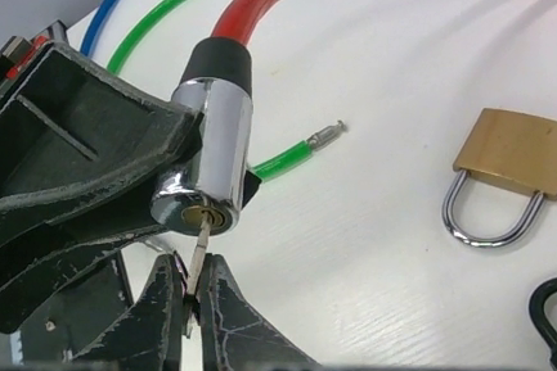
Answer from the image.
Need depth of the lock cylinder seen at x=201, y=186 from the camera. About 14.2 centimetres.
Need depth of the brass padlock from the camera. About 36.5 centimetres.
